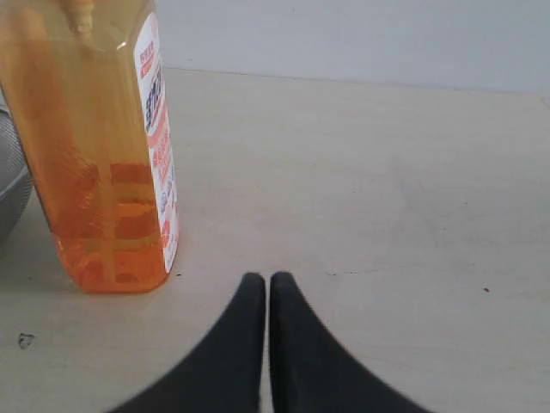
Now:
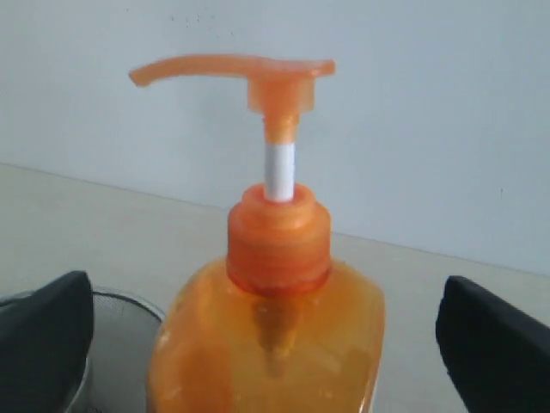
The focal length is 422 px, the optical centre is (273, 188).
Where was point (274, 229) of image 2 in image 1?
out of view
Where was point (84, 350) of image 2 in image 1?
on the gripper
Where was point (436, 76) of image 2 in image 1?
out of view
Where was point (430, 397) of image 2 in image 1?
[238, 152]
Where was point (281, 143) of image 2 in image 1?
out of view
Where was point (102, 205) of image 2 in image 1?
out of view
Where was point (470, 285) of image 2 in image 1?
on the gripper
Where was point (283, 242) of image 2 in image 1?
out of view
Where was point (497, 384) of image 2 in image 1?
on the gripper
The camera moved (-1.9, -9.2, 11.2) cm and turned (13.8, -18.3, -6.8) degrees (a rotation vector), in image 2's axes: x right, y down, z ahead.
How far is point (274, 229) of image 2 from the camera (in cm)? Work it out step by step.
Match in image 1: out of view, so can't triangulate
Estimated depth ≈ 13.0 cm
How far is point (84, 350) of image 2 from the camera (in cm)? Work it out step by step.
Match in image 1: it moves with the camera, so can't triangulate
Estimated depth ≈ 11.4 cm
